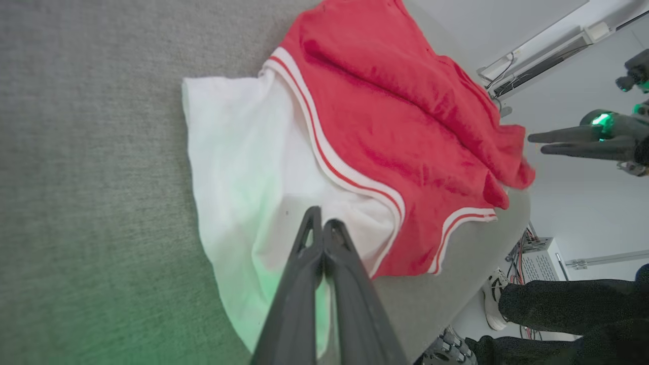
<question>Estimate the distance from the camera to the surface at (x=243, y=109). No need to be exact.</question>
<answer>The surface at (x=243, y=109) sits about 15 centimeters away.</answer>
<question>Hey, which is nearer the camera, the surface at (x=471, y=128) or the surface at (x=208, y=277)?</question>
<answer>The surface at (x=208, y=277) sits closer.</answer>
<question>How far does the surface at (x=54, y=88) lie from the point of view of this shot? No need to be exact.</question>
<answer>Somewhere near 11 centimeters.</answer>
<question>If I'm looking through this camera, how far away is the surface at (x=208, y=75)? No need to be exact.</question>
<answer>Its depth is about 15 centimeters.</answer>
<question>Work out whether the surface at (x=50, y=250) or the surface at (x=363, y=211) is the more distant one.</question>
<answer>The surface at (x=363, y=211), by depth.</answer>
<question>How far would I have to move to get from the surface at (x=471, y=128) to the surface at (x=54, y=88) in a straight line? No need to be exact.</question>
<answer>Approximately 34 centimeters.</answer>
